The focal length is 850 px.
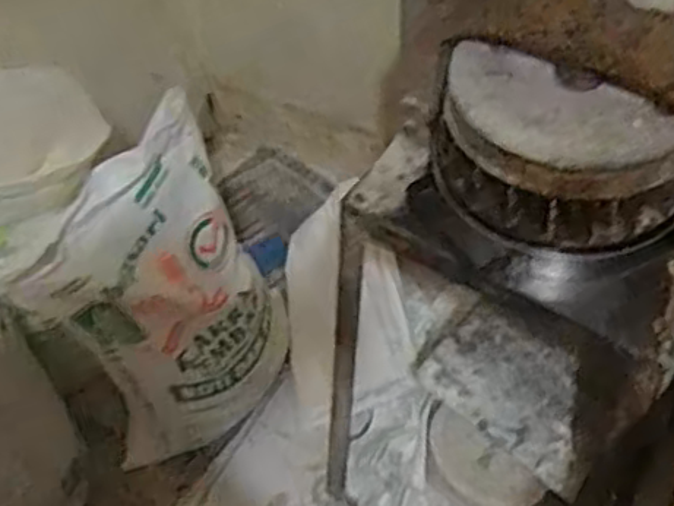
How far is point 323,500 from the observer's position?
5.213 feet

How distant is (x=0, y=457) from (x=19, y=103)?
59.1 centimetres

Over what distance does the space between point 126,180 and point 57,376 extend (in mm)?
532

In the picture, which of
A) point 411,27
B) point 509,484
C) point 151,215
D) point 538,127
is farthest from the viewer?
point 509,484

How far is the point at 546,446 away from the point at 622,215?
486 millimetres

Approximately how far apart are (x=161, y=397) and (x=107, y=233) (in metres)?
0.323

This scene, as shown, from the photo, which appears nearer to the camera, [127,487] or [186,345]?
[186,345]

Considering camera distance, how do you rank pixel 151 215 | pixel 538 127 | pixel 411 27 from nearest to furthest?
pixel 538 127, pixel 411 27, pixel 151 215

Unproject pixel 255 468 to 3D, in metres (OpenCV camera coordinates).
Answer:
(-0.157, 0.413, 1.630)

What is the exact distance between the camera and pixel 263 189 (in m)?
2.103

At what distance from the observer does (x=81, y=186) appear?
131.3cm

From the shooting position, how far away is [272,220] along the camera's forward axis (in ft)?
6.344

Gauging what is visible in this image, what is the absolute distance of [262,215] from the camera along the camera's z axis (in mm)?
1948

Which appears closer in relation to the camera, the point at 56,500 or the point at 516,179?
the point at 516,179

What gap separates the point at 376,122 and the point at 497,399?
89.7 cm

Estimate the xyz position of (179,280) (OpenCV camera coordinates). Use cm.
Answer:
(-25.3, 4.3, 137.2)

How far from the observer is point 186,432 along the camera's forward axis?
163.3 cm

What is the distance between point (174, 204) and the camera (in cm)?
136.3

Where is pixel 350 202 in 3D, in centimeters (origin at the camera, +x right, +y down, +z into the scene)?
(1.7, -6.5, 109.6)

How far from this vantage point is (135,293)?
128.5cm

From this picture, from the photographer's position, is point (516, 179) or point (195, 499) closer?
point (516, 179)

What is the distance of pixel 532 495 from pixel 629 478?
0.166m

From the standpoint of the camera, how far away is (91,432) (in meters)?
1.718
